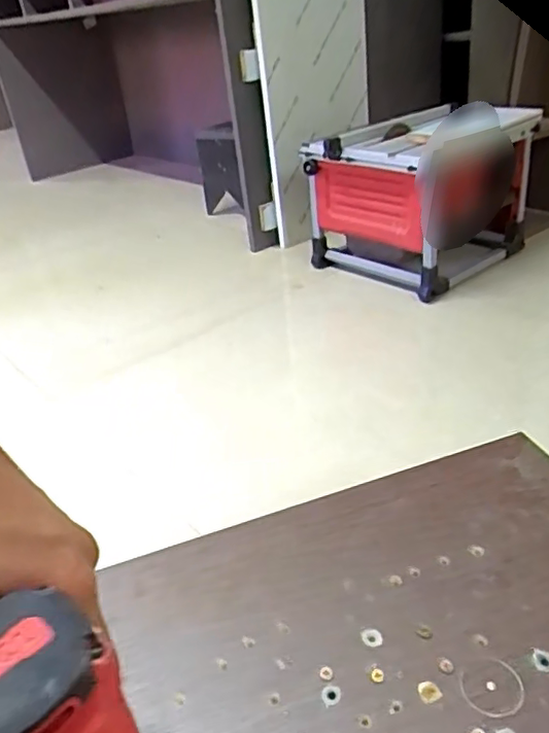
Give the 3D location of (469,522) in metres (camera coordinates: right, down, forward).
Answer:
(0.149, 0.119, 0.462)

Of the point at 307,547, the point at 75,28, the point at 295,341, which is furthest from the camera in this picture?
the point at 75,28

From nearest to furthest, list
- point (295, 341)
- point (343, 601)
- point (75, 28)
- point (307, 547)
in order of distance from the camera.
point (343, 601)
point (307, 547)
point (295, 341)
point (75, 28)

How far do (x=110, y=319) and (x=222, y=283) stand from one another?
0.270 meters

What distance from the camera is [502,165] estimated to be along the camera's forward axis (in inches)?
50.59

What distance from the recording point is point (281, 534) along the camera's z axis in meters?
0.475

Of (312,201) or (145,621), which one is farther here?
(312,201)

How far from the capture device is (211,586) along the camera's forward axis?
17.39 inches

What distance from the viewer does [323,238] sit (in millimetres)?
1452

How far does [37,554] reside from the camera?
0.230m

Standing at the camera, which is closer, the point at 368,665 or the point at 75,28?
the point at 368,665

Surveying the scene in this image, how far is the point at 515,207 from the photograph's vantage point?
138.6 centimetres

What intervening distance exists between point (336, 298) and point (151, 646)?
100.7cm

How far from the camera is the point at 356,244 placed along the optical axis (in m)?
1.439

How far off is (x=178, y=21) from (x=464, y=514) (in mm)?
2268

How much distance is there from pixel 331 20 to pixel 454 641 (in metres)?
1.603

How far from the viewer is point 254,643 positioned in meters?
0.399

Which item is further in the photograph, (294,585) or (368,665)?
(294,585)

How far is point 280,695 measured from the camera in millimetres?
366

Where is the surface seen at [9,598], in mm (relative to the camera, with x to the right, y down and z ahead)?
(-91, 80, 209)

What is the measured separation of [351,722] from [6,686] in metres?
0.237

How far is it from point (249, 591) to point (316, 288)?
1015 millimetres

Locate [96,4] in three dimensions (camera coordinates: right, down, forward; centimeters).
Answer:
(-54.8, -111.4, 184.9)
